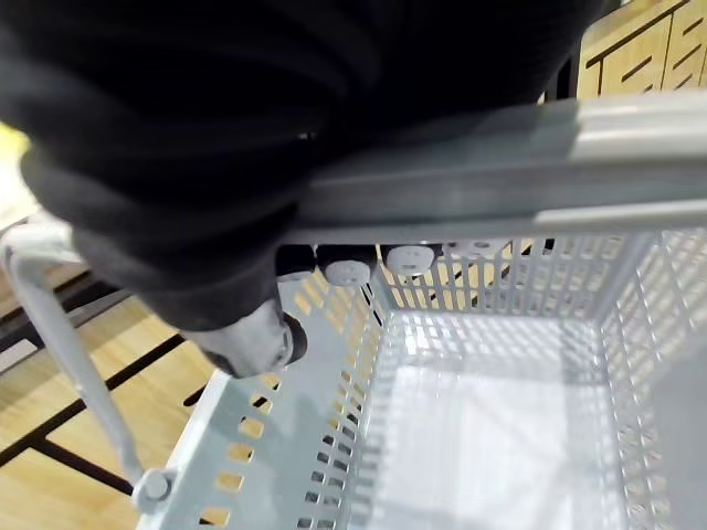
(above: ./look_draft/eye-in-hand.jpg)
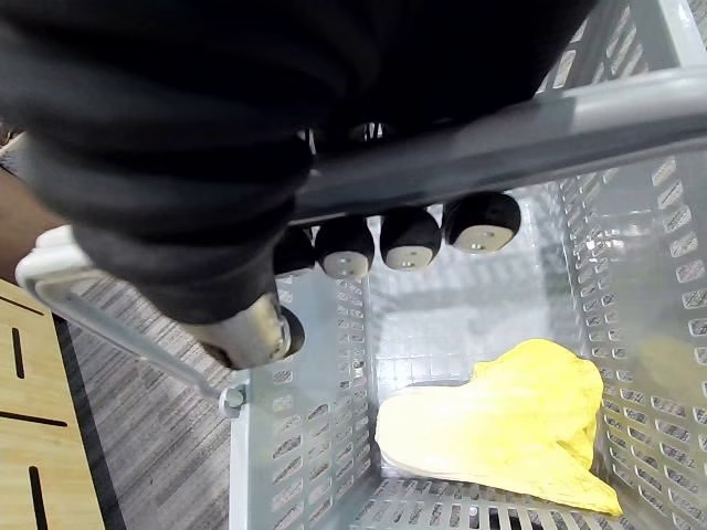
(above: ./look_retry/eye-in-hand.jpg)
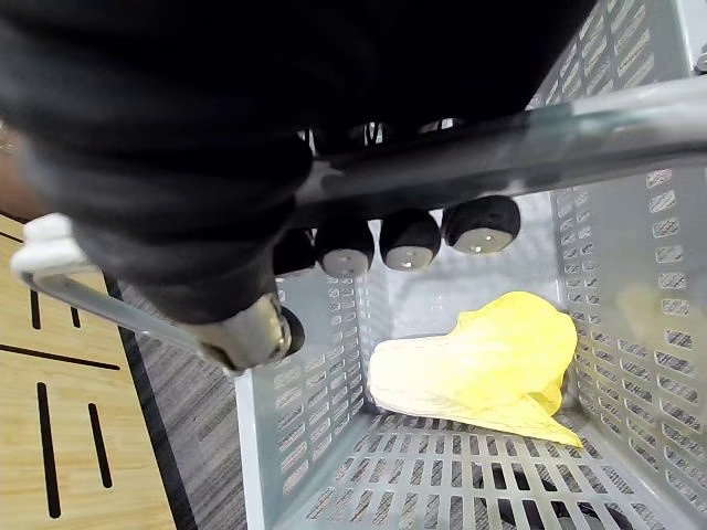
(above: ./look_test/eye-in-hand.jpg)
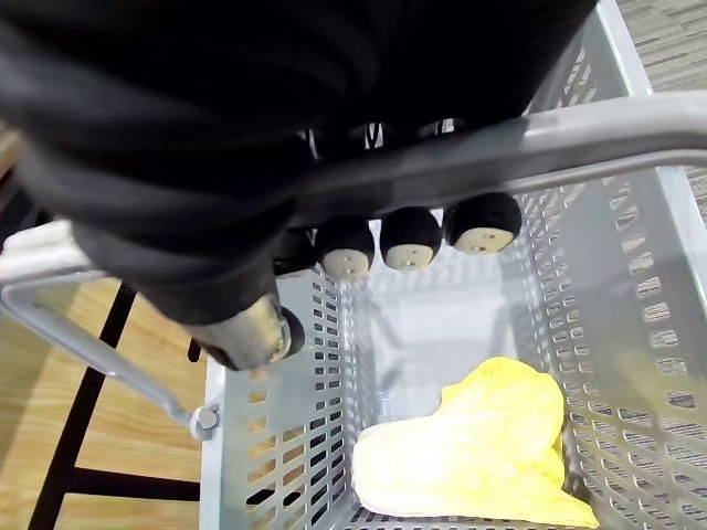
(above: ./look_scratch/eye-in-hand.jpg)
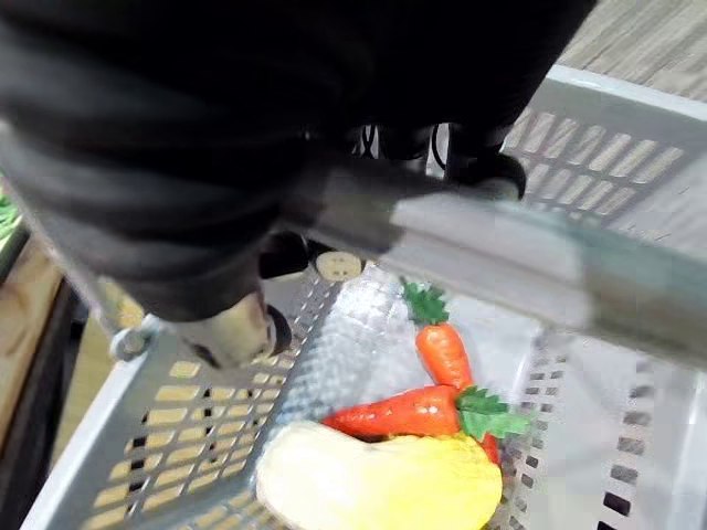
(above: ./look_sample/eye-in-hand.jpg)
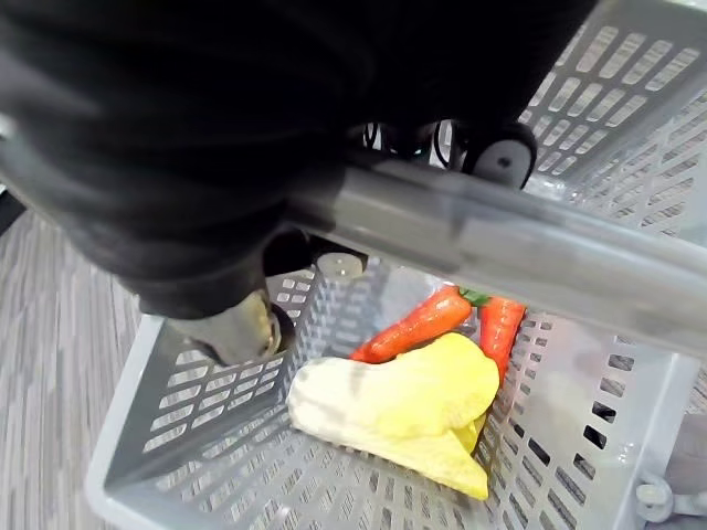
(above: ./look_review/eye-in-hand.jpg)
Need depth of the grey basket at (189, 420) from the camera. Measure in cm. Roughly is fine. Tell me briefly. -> Roughly 24 centimetres from the viewpoint.
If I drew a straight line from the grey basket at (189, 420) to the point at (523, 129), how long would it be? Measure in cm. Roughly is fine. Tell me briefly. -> About 26 centimetres, straight-line.
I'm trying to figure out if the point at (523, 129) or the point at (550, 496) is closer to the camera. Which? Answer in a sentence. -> The point at (523, 129) is the nearer one.
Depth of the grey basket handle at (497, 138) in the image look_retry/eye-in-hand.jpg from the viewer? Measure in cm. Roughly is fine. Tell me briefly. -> Depth: 7 centimetres.
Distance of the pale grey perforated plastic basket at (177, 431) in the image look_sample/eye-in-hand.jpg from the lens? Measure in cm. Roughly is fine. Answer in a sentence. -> That's 19 centimetres.
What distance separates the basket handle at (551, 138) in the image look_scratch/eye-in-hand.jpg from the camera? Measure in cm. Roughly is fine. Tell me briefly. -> Around 7 centimetres.
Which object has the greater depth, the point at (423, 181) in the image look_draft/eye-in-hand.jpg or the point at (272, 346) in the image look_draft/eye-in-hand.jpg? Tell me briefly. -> Probably the point at (272, 346) in the image look_draft/eye-in-hand.jpg.
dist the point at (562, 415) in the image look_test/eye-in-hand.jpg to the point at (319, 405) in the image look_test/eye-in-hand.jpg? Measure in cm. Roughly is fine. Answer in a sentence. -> I'd say 22 centimetres.
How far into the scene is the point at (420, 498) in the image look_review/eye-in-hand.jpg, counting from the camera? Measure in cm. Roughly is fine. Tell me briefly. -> Roughly 26 centimetres from the viewpoint.
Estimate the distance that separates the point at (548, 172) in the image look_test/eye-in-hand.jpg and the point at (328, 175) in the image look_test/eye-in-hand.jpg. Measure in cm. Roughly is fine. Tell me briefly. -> ~5 centimetres
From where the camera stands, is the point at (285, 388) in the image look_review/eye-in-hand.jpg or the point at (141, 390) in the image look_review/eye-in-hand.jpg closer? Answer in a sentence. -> I'd say the point at (141, 390) in the image look_review/eye-in-hand.jpg.
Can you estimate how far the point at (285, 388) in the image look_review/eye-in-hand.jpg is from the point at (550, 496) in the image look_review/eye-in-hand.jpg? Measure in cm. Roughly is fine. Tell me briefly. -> About 24 centimetres apart.
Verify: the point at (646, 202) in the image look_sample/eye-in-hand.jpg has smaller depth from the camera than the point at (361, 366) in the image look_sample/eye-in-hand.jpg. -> Yep
